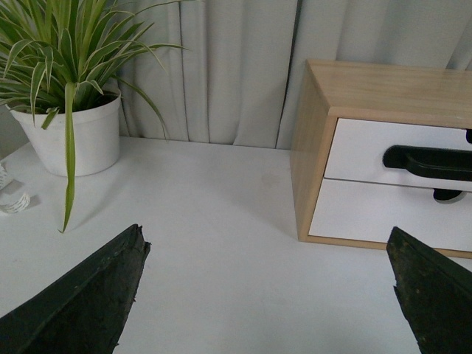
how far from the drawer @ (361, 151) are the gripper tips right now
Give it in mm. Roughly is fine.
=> 282 mm
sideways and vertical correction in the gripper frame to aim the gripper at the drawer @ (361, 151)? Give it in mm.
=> right 138 mm / down 71 mm
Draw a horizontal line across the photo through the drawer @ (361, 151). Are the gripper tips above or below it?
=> below
